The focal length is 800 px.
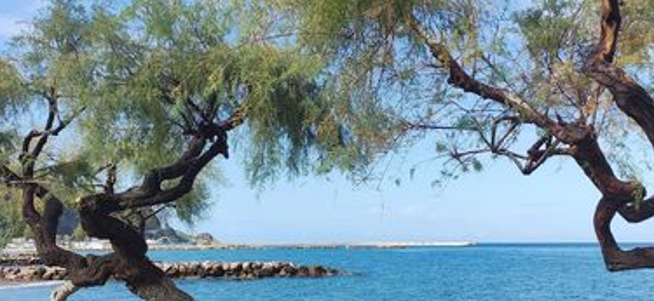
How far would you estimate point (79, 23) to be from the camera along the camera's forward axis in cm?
1256

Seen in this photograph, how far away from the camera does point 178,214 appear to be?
18979mm

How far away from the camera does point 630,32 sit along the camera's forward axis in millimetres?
8052

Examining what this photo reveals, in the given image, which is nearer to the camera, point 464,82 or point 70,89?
point 464,82

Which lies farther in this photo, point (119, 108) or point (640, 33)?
point (119, 108)

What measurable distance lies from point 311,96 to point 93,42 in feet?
10.2

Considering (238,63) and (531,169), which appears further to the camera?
(238,63)

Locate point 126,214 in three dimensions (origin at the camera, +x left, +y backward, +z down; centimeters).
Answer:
(397, -1600, 128)

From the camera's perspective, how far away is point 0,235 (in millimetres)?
21996

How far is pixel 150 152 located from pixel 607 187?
6.38 m

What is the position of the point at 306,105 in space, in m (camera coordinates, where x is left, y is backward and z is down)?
(0.26, -10.22, -0.57)

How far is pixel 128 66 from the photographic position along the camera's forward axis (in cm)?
1044

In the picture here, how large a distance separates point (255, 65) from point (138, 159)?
2.19 metres

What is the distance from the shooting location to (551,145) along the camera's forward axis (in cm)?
803

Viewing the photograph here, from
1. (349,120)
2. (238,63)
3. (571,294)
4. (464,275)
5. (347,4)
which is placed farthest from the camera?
(464,275)

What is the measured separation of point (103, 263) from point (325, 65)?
5870 mm

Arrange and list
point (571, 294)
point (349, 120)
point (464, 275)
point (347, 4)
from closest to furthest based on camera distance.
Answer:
1. point (347, 4)
2. point (349, 120)
3. point (571, 294)
4. point (464, 275)

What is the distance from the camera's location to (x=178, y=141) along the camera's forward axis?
1120 centimetres

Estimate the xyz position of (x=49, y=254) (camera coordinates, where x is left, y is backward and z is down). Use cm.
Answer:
(419, -1221, 158)

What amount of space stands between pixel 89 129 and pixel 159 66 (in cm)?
130

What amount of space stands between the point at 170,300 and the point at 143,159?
190cm

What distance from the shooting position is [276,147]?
1151 centimetres

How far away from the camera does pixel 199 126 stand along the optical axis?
10937mm
